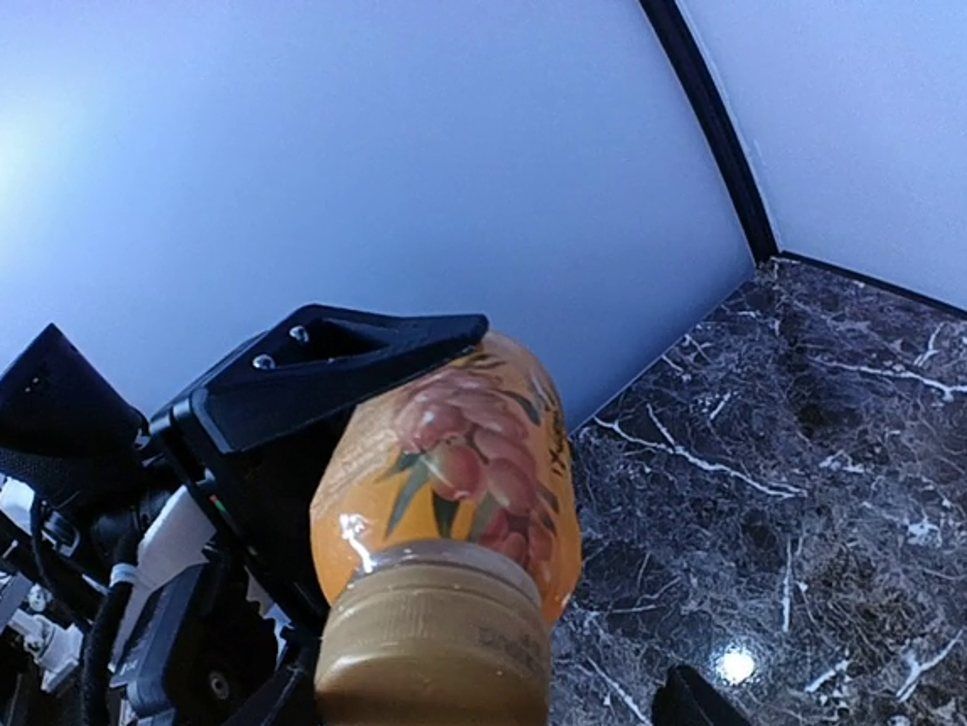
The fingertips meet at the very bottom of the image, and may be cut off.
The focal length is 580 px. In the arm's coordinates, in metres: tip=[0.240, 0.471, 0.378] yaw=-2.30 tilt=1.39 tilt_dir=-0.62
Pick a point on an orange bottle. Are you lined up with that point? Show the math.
Orange bottle: pixel (447, 534)
Spot straight below the gripper: (488, 698)
Error right in the picture: about 0.002 m
Error up in the picture: about 0.025 m
Picture right, in the arm's axes = (cos(yaw), sin(yaw)) = (cos(-2.30), sin(-2.30)) = (-0.666, -0.746)
Picture up, in the arm's axes = (-sin(yaw), cos(yaw)) = (0.746, -0.666)
Move = error right * picture right + error up * picture up = 0.002 * (-0.666, -0.746) + 0.025 * (0.746, -0.666) = (0.017, -0.018) m
Goal = tip + move = (0.240, 0.471) + (0.017, -0.018) = (0.257, 0.453) m
Length of the move = sqrt(0.017^2 + (-0.018)^2) = 0.025 m
Lined up (within 0.02 m)? 0.025 >= 0.02, so no
